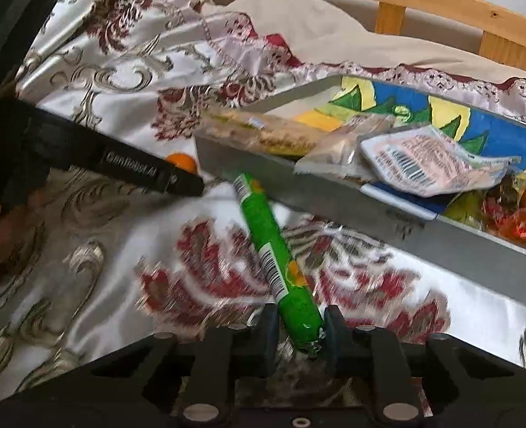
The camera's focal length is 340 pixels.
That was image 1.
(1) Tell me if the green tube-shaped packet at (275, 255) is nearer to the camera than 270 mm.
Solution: Yes.
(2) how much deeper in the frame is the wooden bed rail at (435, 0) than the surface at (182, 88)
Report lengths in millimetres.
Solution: About 80 mm.
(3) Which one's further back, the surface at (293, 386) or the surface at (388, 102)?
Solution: The surface at (388, 102).
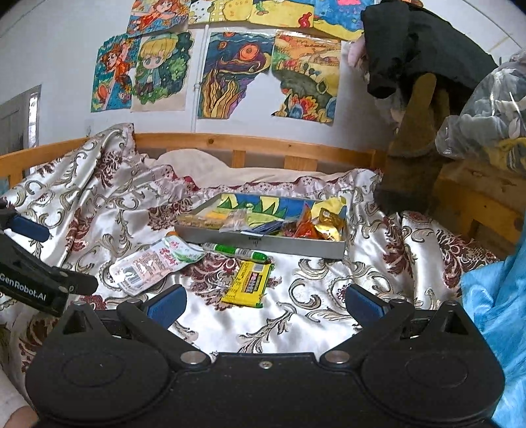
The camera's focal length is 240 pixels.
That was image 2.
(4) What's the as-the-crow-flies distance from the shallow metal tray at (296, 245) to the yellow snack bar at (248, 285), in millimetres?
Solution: About 121 mm.
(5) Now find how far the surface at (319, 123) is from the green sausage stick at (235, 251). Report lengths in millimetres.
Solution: About 658 mm.
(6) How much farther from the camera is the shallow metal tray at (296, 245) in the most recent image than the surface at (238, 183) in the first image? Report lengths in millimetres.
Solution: 203 mm.
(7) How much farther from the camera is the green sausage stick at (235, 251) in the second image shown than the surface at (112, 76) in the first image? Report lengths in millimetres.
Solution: 93 mm.
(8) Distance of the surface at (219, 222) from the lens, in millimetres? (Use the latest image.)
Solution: About 508 mm.
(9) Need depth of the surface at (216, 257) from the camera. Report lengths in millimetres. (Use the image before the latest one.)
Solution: About 183 mm.
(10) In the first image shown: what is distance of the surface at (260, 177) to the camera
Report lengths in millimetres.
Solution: About 234 mm.
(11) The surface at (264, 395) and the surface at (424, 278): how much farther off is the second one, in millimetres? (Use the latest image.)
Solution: About 266 mm.
